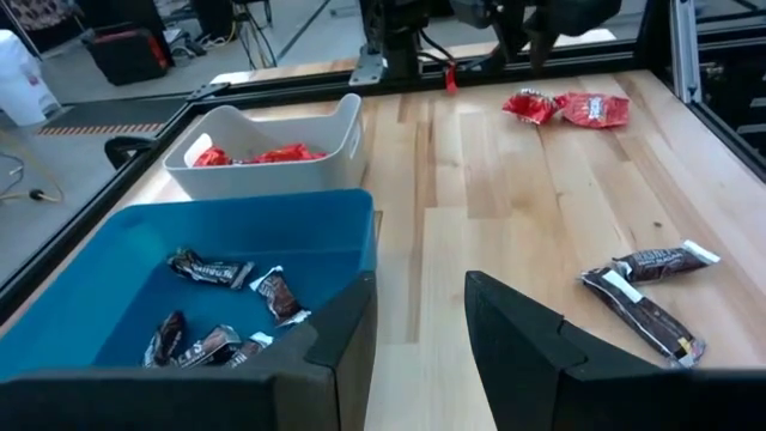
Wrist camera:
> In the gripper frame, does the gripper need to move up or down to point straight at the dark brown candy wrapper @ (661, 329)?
down
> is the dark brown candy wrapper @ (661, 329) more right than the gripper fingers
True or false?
true
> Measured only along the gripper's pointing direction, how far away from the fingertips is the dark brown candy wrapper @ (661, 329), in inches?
4.9 inches
